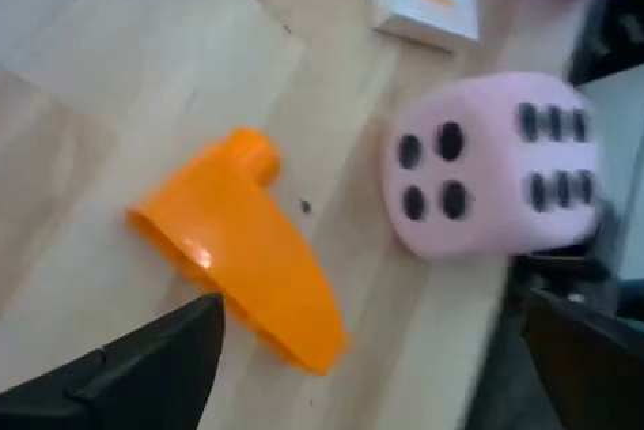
Quick one: tapping the peg seen at column 241, row 256 to move it farther from the pink dotted die seen at column 491, row 161. left or right side, as seen in the image?
Answer: Right
From the camera's view, which side of the peg seen at column 241, row 256 faces away from the pink dotted die seen at column 491, row 161, right or left, so a sideways reach there won't hit the pink dotted die seen at column 491, row 161?
Answer: Left
